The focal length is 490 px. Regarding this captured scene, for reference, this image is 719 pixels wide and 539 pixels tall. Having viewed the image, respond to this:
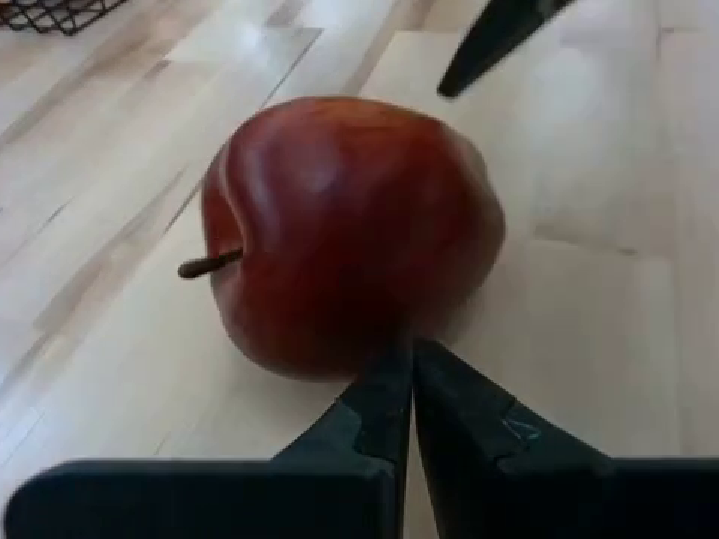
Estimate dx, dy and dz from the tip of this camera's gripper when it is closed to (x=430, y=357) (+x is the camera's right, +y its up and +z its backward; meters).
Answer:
(0.002, 0.003, 0.015)

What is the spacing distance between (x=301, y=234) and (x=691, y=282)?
121 millimetres

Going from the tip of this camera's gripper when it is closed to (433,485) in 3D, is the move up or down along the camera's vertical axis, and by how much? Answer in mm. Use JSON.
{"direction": "down", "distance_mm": 18}

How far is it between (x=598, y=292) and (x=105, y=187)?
19.9 cm

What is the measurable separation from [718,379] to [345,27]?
0.255 meters

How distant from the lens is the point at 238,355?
148 millimetres

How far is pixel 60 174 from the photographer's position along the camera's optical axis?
0.223 m

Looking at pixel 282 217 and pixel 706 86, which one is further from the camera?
pixel 706 86

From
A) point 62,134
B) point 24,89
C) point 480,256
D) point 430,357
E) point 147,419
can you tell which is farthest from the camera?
point 24,89

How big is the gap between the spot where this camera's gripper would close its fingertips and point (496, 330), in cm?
4.4

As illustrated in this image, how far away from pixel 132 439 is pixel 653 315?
15.3cm

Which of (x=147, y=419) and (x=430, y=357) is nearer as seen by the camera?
(x=430, y=357)

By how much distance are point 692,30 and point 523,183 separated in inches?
5.73

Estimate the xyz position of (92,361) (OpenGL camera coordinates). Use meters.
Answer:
(-0.085, -0.029, -0.154)

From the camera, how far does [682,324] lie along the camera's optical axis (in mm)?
136

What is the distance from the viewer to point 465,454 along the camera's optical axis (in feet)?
0.217

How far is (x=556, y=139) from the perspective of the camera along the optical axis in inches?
7.68

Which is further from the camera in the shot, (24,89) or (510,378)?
(24,89)

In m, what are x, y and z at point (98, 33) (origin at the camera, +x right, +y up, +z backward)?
(-0.174, 0.157, -0.324)

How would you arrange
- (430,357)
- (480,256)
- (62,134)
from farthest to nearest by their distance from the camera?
(62,134) > (480,256) > (430,357)

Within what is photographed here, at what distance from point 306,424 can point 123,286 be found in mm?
88

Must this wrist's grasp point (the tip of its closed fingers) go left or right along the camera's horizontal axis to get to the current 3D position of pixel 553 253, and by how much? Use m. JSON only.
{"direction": "right", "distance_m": 0.052}

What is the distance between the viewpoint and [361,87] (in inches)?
9.40

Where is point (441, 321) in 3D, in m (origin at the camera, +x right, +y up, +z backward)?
(0.020, -0.013, -0.118)

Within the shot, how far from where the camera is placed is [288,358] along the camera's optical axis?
0.354 ft

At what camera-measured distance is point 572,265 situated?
0.504ft

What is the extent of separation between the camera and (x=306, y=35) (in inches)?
11.20
